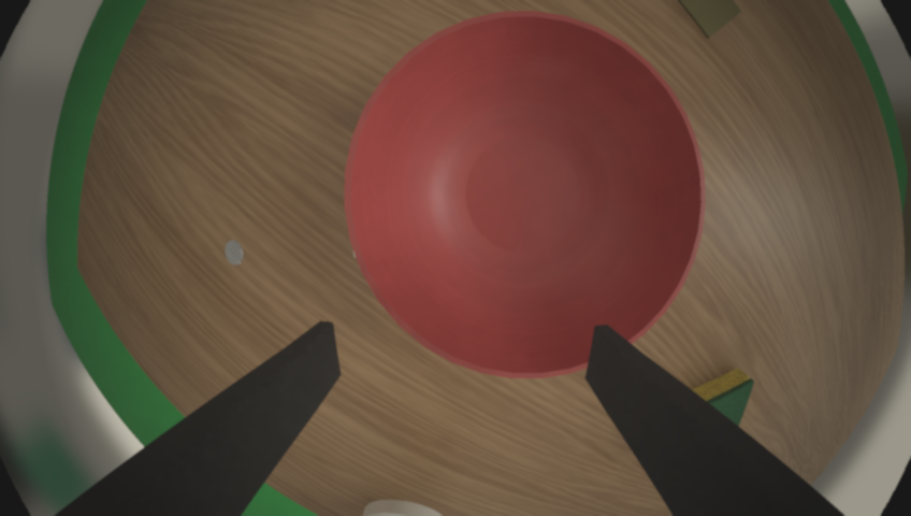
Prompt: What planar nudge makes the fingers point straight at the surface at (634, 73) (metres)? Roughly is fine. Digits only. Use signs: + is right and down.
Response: (+0.08, -0.11)

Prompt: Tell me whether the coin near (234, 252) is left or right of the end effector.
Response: left

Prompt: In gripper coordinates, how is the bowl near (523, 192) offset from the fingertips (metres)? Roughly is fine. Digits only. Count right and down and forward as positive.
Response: (+0.03, -0.06, +0.07)

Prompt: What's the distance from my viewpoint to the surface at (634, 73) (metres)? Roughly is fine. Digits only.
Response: 0.10

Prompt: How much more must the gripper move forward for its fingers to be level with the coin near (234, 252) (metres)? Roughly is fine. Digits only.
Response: 0.08

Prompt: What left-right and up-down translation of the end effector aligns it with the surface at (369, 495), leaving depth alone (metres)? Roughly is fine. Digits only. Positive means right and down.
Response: (-0.09, +0.22)

